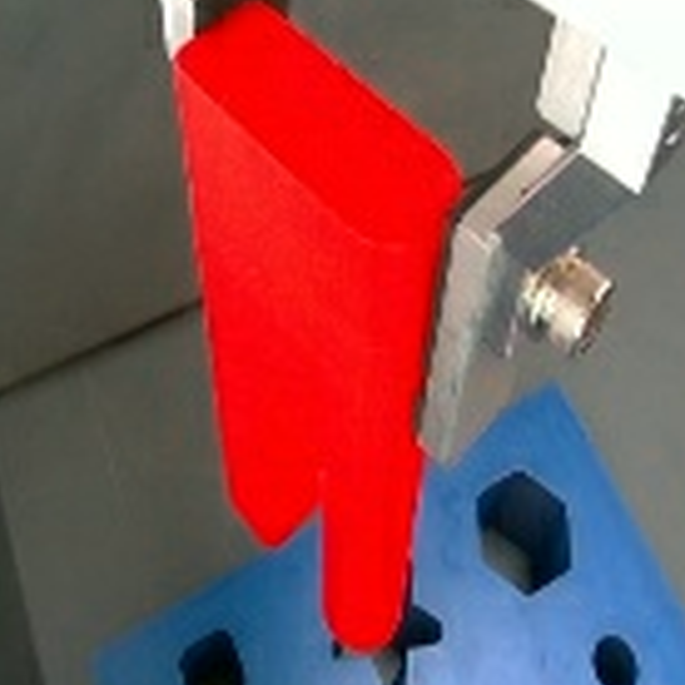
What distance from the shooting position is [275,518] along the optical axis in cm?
18.7

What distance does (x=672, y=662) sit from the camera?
32.0 centimetres

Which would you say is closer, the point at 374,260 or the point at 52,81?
the point at 374,260

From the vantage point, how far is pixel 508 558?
0.381 meters

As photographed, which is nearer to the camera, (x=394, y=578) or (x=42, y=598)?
(x=394, y=578)

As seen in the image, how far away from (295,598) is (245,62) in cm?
21.5

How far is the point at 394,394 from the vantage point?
130 millimetres

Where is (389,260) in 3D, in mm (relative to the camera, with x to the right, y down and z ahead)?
(7, -8, 113)

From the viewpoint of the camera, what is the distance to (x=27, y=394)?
39.5 cm

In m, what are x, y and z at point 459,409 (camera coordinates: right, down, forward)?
(0.018, 0.008, 0.126)

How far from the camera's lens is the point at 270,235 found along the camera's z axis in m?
0.131

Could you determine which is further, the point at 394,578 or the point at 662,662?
the point at 662,662

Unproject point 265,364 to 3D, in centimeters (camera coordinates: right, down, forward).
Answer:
(-1.5, 0.3, 15.4)

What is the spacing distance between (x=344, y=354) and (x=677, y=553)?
1.070 ft

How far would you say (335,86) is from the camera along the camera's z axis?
0.426 feet

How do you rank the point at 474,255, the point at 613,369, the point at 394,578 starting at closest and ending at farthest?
the point at 474,255 < the point at 394,578 < the point at 613,369

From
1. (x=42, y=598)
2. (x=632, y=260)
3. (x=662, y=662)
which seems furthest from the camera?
(x=632, y=260)

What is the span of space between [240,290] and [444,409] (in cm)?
4.4

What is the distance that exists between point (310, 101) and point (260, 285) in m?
0.026

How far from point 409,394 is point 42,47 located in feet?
1.004

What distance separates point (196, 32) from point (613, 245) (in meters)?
0.386

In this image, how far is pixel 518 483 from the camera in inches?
14.00

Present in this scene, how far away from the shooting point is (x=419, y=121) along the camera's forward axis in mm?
456
